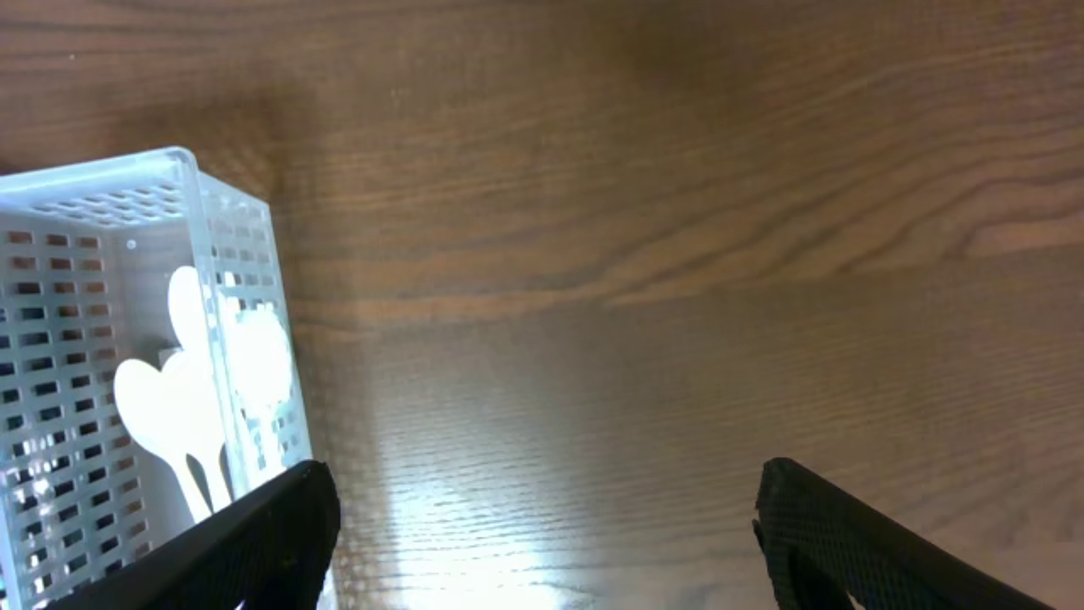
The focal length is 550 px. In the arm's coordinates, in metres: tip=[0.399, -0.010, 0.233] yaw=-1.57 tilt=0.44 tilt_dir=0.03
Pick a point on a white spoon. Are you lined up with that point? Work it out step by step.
White spoon: at (144, 405)
Where the gripper would land: (543, 365)
Gap right in the image ~ -0.238 m
Gap up in the image ~ -0.025 m
Image right, in the arm's axes = (cos(yaw), sin(yaw)) = (cos(-1.57), sin(-1.57)) = (0.001, -1.000)
Image up, in the arm's axes = (-sin(yaw), cos(yaw)) = (1.000, 0.001)
Move = gap right * image right + gap up * image up = -0.238 * (0.001, -1.000) + (-0.025) * (1.000, 0.001) = (-0.025, 0.238) m
Target = tip + move = (0.399, -0.010) + (-0.025, 0.238) = (0.374, 0.228) m
Distance to move = sqrt((-0.025)**2 + 0.238**2) = 0.239 m
Lined up (within 0.02 m)? 0.239 >= 0.02, so no
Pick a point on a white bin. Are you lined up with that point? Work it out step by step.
White bin: at (119, 219)
Where the gripper would land: (543, 365)
Gap right in the image ~ -0.250 m
Gap up in the image ~ 0.086 m
Image right, in the arm's axes = (cos(yaw), sin(yaw)) = (cos(-1.57), sin(-1.57)) = (0.001, -1.000)
Image up, in the arm's axes = (-sin(yaw), cos(yaw)) = (1.000, 0.001)
Move = gap right * image right + gap up * image up = -0.250 * (0.001, -1.000) + 0.086 * (1.000, 0.001) = (0.086, 0.250) m
Target = tip + move = (0.399, -0.010) + (0.086, 0.250) = (0.485, 0.240) m
Distance to move = sqrt(0.086**2 + 0.250**2) = 0.264 m
Lined up (within 0.02 m)? 0.264 >= 0.02, so no
